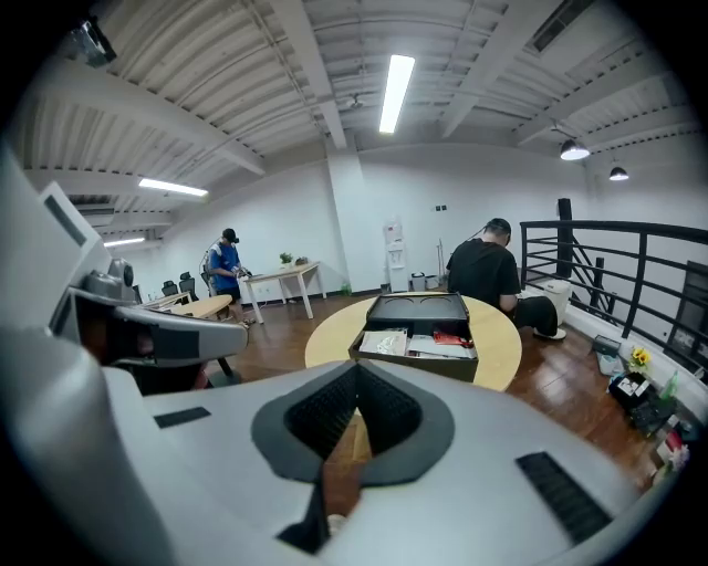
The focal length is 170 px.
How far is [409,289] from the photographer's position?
2.873 m

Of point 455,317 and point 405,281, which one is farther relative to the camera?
point 405,281

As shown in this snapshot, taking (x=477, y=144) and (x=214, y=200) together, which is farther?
(x=214, y=200)

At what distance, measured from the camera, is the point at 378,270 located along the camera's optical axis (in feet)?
9.996

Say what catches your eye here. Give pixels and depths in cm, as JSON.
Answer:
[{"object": "drawer", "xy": [416, 345], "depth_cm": 33.5}]

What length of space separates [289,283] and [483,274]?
3228 mm

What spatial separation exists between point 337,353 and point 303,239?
3.019 m

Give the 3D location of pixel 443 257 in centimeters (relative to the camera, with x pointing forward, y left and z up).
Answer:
(287.0, -162.6, 43.4)

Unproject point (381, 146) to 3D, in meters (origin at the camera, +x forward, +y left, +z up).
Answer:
(2.511, -0.465, 2.406)

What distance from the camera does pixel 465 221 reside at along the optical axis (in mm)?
2683

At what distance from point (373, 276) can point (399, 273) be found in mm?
490

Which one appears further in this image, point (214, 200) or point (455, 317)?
point (214, 200)

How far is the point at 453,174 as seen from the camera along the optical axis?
8.248 feet

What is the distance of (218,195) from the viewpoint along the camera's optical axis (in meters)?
2.941

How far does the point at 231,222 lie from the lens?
3088 millimetres

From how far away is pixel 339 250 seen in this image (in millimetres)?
3110

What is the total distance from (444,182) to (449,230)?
2.906ft

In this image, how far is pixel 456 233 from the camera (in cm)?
275.5
